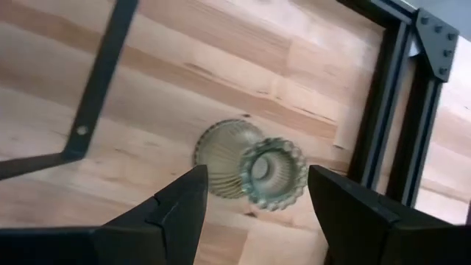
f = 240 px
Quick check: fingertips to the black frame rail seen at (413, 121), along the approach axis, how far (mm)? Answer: Estimated 147 millimeters.
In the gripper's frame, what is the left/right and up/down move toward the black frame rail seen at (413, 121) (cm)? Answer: It's 17.5 centimeters right and 2.2 centimeters down in the gripper's frame.
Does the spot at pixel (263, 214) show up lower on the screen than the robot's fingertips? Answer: Yes.
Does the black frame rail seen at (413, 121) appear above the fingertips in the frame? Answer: Yes.
